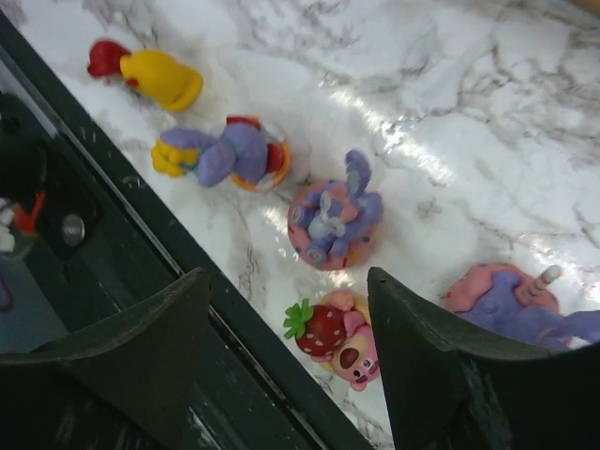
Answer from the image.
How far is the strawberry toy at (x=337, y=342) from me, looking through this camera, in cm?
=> about 21.4cm
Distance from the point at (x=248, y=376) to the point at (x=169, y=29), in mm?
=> about 305mm
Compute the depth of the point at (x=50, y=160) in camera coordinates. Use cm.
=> about 36.2cm
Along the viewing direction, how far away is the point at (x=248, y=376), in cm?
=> about 28.5cm
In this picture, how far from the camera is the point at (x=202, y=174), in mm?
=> about 182mm
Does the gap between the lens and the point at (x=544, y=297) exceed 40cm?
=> nope
